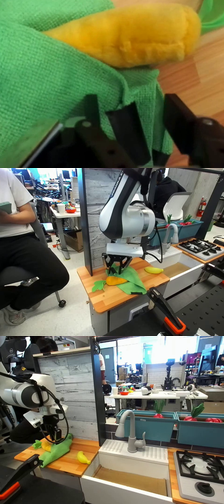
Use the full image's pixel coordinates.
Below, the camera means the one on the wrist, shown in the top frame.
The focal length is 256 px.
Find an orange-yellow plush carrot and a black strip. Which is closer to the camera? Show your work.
Orange-yellow plush carrot: at (143, 35), depth ≈ 14.9 cm
Black strip: at (129, 133), depth ≈ 17.8 cm
Compare the depths: 14.9 < 17.8
Closer to the camera: orange-yellow plush carrot
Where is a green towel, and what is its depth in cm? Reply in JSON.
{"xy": [7, 61], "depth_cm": 15.9}
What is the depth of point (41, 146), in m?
0.106
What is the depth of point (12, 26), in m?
0.160
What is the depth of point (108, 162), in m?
0.089
